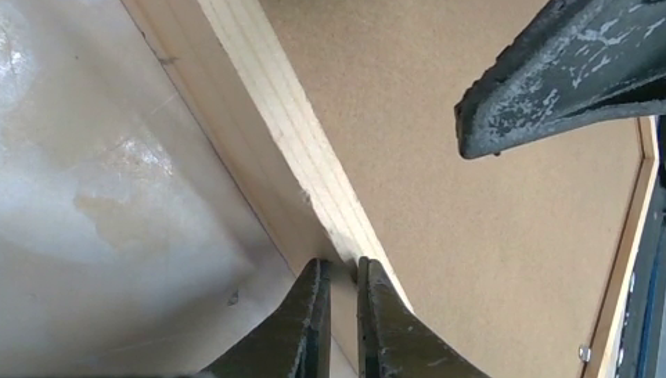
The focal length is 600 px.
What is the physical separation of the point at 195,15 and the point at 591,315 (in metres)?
0.321

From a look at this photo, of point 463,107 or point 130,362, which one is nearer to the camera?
point 463,107

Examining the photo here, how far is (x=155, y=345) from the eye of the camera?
0.128 metres

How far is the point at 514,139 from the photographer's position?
10.1 centimetres

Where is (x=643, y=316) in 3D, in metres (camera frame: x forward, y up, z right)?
(0.520, -0.113, 0.275)

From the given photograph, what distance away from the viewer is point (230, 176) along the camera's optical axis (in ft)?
0.469

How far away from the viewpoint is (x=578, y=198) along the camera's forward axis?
33.2 centimetres

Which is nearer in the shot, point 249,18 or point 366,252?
point 249,18

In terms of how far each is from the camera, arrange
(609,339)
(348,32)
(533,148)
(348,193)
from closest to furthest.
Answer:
(348,193), (348,32), (533,148), (609,339)

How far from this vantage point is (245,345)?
0.093 metres

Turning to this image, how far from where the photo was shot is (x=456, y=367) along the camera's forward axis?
8.3 cm

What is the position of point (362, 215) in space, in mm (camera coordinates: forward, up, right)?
(149, -7, 7)

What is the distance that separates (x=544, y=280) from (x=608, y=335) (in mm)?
99

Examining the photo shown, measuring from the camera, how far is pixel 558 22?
0.087m

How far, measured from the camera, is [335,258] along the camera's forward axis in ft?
0.478

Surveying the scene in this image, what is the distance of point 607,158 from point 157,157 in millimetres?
325

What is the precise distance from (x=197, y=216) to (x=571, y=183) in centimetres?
24.4

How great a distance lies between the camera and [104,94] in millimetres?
118

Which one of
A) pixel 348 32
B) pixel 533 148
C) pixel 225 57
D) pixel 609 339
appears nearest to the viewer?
pixel 225 57

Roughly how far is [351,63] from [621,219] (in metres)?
0.307

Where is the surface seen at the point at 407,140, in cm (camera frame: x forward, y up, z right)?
(19.5, 1.6, 2.4)

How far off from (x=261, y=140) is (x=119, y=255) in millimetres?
37

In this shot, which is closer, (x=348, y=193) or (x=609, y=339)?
(x=348, y=193)
